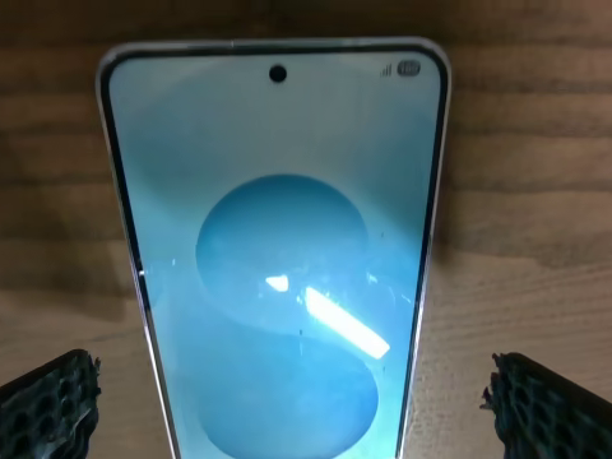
quick check: point x=610, y=218 or point x=5, y=116 closer to cam? point x=5, y=116
quick check: point x=142, y=119 or point x=441, y=293 closer to cam? point x=142, y=119
quick check: point x=288, y=384 or point x=140, y=92 closer to cam? point x=140, y=92
Give me the range from the camera to point x=105, y=332. [mm] No need to be exact. 109
Measure how far point x=610, y=218 and point x=105, y=332 are from each other. [mm] No need to be exact. 139
Give the 3D distance separating point x=140, y=92 and point x=441, y=293. [mm] No need to be exact. 92
